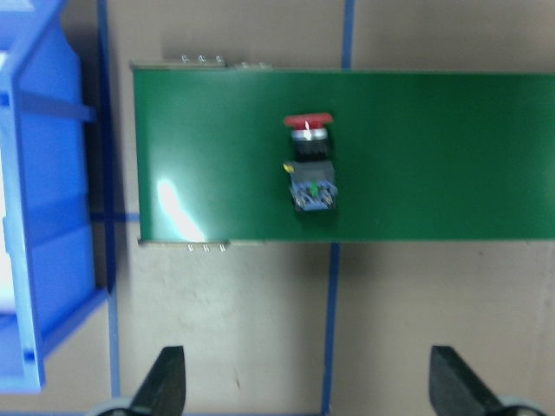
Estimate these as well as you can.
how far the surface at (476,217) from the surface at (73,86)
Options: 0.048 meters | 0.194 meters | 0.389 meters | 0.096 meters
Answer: 0.389 meters
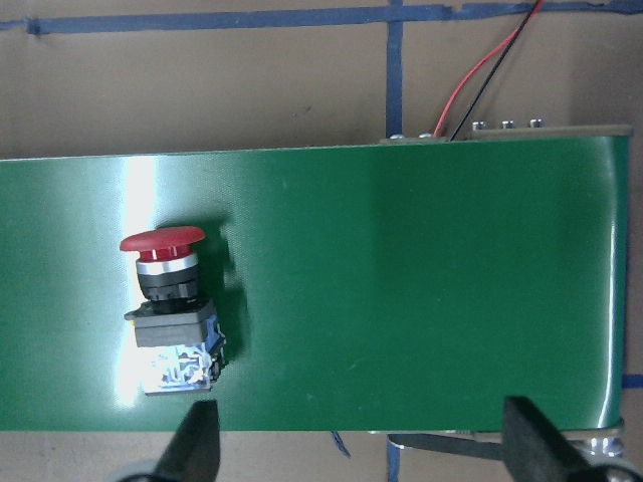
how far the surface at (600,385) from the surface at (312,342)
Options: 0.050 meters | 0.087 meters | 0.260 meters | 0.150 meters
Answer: 0.150 meters
